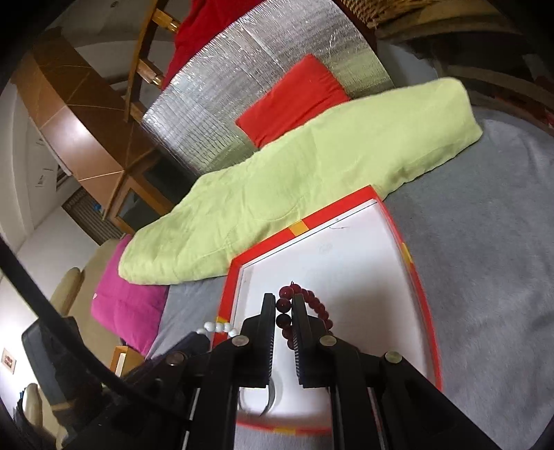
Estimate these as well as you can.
- When you look at this picture and think about how far things are from the camera, which would you say is nearer, the spot at pixel column 289, row 93 or the spot at pixel column 437, row 219? Tell me briefly.
- The spot at pixel column 437, row 219 is nearer.
- Need depth of the spot at pixel column 353, row 209 from the camera. Tell me briefly.
- Around 28.1 cm.
- How far away does the spot at pixel column 189, row 210 sit from the point where this was shot? Tell me briefly.
- The camera is 56.9 cm from the spot at pixel column 189, row 210.
- What's farther from the viewpoint: the spot at pixel column 257, row 308 or the spot at pixel column 353, row 288? Tell me briefly.
- I think the spot at pixel column 257, row 308.
- What depth would a depth sensor at the camera report for the spot at pixel column 296, row 169? Tell me briefly.
- Close to 34.3 cm.
- How distant is the spot at pixel column 257, row 308 from the spot at pixel column 189, row 210? Tell me briefly.
- Around 40.2 cm, point to point.
- What distance is there between the spot at pixel column 289, row 93 and the spot at pixel column 353, row 288? Tell me briefly.
- About 69.6 cm.
